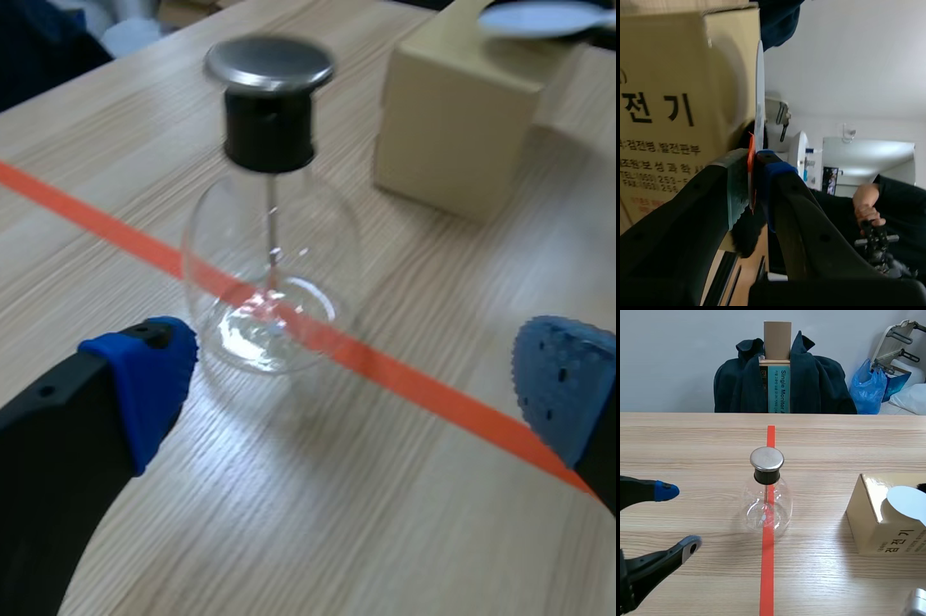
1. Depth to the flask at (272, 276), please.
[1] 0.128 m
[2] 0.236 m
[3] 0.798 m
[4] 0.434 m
[2] 0.236 m
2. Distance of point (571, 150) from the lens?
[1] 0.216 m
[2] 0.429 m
[2] 0.429 m
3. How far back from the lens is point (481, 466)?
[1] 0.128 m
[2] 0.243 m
[2] 0.243 m
